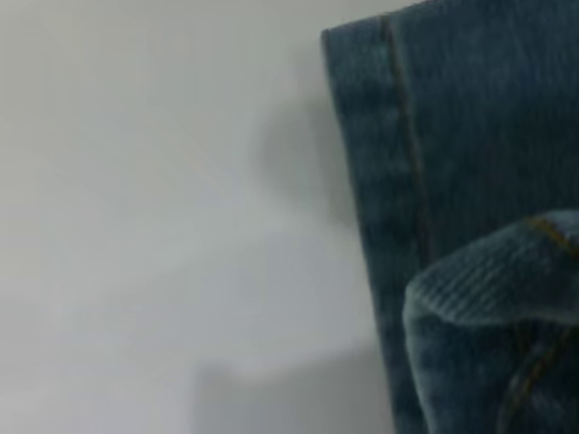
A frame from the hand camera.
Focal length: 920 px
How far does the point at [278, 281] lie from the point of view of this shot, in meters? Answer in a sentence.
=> I'd say 0.231 m.
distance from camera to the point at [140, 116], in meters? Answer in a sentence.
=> I'd say 0.238 m.
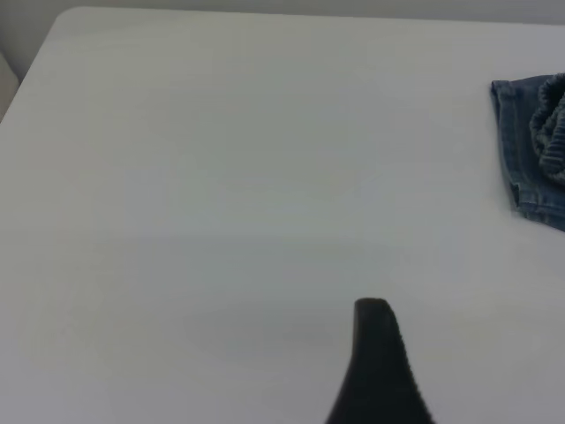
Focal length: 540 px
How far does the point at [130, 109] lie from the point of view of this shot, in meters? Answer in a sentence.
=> I'd say 0.613 m.
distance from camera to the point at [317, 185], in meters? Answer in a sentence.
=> I'd say 0.545 m.
